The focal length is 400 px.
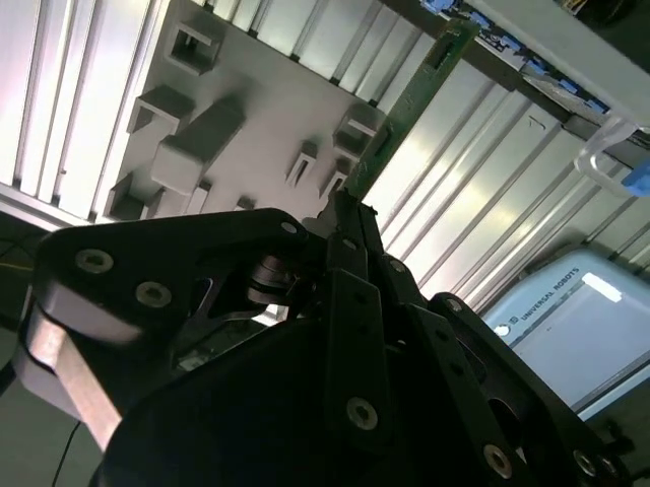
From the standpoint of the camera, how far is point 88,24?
337mm

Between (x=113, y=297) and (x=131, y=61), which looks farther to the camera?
(x=131, y=61)

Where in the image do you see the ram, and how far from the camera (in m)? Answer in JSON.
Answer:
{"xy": [406, 101], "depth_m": 0.171}

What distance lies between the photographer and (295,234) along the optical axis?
0.390ft

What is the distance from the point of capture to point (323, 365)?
0.243 feet

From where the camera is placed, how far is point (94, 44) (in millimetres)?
345

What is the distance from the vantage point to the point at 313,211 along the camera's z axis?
1.359ft

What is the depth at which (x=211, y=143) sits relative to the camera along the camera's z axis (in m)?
0.28

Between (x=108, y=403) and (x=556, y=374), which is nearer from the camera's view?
(x=108, y=403)

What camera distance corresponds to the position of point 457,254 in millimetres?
445

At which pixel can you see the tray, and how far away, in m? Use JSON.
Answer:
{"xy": [255, 122], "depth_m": 0.369}

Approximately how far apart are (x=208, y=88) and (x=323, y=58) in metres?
0.10

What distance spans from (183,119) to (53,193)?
196 millimetres

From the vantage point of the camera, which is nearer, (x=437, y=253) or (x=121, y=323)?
(x=121, y=323)

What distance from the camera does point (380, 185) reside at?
1.333 ft

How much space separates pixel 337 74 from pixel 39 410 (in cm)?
179.2

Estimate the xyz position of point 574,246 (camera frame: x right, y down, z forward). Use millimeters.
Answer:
(261, 6, 415)

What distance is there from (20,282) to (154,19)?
5.383 feet

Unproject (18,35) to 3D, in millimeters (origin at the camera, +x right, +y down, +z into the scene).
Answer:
(-262, -177, 343)
